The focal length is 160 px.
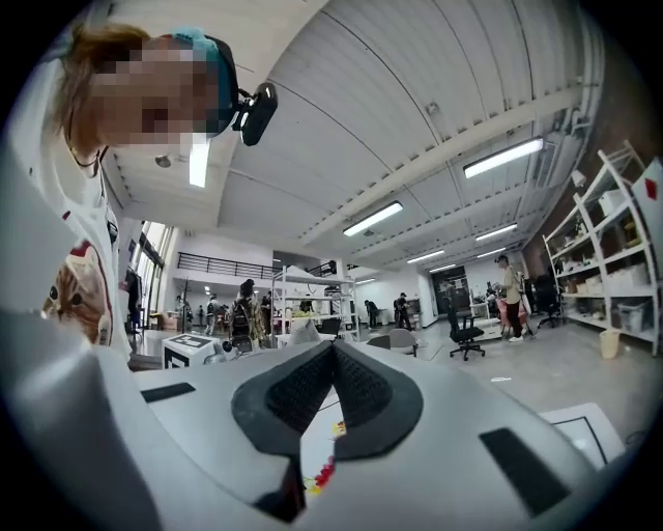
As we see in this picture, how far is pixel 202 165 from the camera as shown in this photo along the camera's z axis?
120.1 centimetres

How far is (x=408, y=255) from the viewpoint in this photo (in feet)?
15.73

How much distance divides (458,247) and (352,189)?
433.8 cm

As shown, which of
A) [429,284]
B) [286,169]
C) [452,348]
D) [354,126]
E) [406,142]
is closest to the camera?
[354,126]

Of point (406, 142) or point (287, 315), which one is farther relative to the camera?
point (287, 315)

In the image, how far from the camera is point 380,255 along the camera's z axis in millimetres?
4785

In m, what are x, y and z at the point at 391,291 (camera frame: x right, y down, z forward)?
(1.787, 0.886, 4.724)

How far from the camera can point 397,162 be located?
186.9 centimetres

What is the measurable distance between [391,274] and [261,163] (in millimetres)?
4482

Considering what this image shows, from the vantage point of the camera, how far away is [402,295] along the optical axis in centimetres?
457.6

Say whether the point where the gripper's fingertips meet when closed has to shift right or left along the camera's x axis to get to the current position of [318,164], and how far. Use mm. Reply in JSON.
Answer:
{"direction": "left", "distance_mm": 204}

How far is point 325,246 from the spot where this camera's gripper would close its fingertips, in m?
4.44

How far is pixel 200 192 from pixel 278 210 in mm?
1395

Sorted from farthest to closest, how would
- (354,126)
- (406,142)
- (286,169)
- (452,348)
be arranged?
1. (452,348)
2. (286,169)
3. (406,142)
4. (354,126)

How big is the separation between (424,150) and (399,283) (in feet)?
12.38

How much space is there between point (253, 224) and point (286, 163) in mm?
1792

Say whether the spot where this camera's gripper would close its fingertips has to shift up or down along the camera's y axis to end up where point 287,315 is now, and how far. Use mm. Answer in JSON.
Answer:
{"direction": "down", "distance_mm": 938}

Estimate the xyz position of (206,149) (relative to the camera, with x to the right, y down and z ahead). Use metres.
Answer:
(-1.235, -1.103, 1.054)

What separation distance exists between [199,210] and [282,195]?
172.0 cm

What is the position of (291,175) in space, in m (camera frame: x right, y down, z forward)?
(-0.612, -1.261, 2.024)

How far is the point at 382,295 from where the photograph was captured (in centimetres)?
483.3

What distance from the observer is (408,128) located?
4.469 feet

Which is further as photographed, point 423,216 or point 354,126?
point 423,216

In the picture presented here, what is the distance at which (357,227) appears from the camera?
9.264 ft

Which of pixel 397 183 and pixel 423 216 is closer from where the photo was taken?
pixel 397 183

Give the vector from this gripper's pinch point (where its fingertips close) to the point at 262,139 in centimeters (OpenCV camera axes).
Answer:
(-81.6, -148.0, 131.4)

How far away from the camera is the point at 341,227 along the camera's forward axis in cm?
352.2
